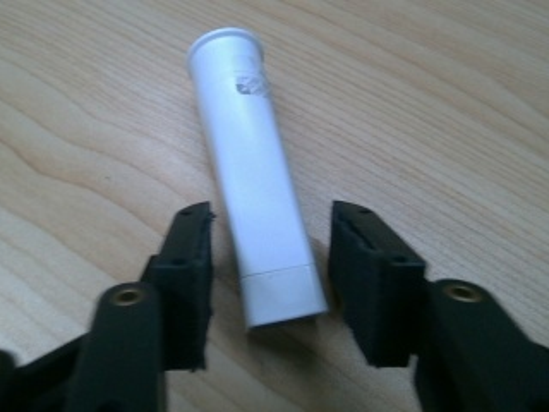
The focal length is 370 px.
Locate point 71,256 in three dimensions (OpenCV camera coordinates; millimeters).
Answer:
(-61, 15, 107)

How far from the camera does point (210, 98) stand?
0.359 ft

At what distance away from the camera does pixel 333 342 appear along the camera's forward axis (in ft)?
0.340

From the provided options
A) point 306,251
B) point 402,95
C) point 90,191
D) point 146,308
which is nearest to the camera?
point 146,308

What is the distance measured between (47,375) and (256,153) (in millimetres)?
69

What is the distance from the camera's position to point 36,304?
101 mm

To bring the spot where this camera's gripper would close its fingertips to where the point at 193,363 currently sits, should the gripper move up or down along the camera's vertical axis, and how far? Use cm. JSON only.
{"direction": "down", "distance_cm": 2.4}

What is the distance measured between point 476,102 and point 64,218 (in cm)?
14.9

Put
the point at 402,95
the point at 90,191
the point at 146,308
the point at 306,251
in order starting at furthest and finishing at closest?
1. the point at 402,95
2. the point at 90,191
3. the point at 306,251
4. the point at 146,308

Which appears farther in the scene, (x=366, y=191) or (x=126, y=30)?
(x=126, y=30)

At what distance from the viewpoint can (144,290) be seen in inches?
2.56

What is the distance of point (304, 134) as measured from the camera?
0.132m

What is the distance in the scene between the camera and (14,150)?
12.1 centimetres

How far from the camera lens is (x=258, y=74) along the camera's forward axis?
113 mm

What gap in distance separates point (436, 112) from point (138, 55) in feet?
0.376

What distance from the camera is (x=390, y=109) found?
0.139m

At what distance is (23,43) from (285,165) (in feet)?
0.408

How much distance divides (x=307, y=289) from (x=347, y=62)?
97 millimetres

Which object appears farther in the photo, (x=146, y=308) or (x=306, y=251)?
(x=306, y=251)

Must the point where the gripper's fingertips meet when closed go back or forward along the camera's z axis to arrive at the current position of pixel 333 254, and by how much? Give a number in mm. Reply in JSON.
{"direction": "back", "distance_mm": 22}

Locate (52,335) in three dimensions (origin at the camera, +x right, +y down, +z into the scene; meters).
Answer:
(-0.062, 0.036, 0.098)

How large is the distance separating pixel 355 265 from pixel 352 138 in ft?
0.215

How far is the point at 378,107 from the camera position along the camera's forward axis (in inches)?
5.48

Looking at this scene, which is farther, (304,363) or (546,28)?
(546,28)

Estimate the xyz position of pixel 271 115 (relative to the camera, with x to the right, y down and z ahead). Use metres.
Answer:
(-0.001, -0.026, 0.109)

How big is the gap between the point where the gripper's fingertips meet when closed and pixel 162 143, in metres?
0.048

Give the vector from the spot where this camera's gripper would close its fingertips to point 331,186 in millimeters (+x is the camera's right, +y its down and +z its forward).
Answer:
(20, -13, 11)
